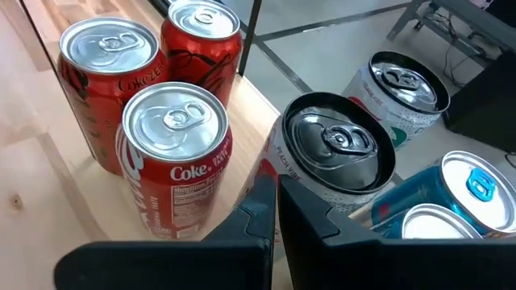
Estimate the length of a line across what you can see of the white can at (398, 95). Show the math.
True size ≈ 5.2 cm
Edges: (367, 64), (430, 126)
Size in pixels = √((430 - 367)² + (126 - 64)²) = 88 px
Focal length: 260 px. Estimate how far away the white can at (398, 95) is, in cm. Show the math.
Distance from the camera = focal length × true size / size in pixels = 260 × 5.2 / 88 = 15.4 cm
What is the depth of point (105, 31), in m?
0.17
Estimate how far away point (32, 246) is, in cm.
23.1
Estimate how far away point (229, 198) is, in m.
0.26
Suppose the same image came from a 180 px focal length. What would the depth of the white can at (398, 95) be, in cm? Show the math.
Distance from the camera = focal length × true size / size in pixels = 180 × 5.2 / 88 = 10.6 cm
